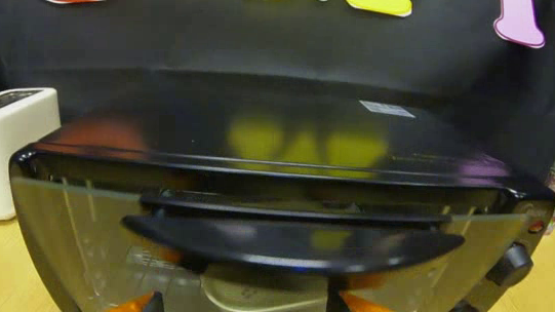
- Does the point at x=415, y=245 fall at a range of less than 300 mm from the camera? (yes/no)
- Yes.
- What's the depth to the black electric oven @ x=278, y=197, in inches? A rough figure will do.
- Around 5 in.
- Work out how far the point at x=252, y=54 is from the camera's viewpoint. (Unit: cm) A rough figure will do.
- Close to 53 cm.
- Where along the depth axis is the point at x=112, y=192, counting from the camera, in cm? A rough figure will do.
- It's about 13 cm away.
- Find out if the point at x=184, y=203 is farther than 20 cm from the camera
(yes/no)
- No.
